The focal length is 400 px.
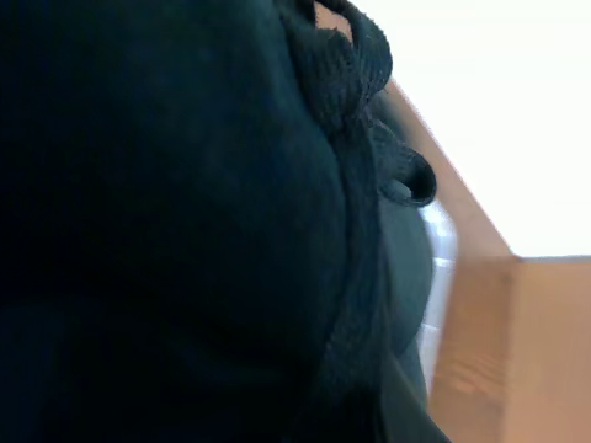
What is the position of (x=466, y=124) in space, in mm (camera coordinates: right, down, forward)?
(262, -148, 598)

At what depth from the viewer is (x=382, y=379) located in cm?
7.2

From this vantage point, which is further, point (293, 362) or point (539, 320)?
point (539, 320)

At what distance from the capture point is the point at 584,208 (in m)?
0.683

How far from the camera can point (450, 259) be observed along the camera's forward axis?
64.7 centimetres

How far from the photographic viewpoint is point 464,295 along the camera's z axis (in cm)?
68.1

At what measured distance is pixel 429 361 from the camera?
57.0cm

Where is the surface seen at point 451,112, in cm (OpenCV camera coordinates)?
(23.3, -16.3, 58.4)

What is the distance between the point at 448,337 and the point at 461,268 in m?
0.124

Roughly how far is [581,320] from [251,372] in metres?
0.889

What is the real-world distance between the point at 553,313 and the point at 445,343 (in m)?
0.333

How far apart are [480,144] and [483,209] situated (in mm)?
202

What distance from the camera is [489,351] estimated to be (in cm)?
74.3

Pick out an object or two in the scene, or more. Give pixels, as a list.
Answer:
- black garment (108, 222)

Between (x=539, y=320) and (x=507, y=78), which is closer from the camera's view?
(x=507, y=78)

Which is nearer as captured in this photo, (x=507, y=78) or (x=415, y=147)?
(x=507, y=78)

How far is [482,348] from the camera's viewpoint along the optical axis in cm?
71.5

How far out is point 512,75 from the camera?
0.494 m
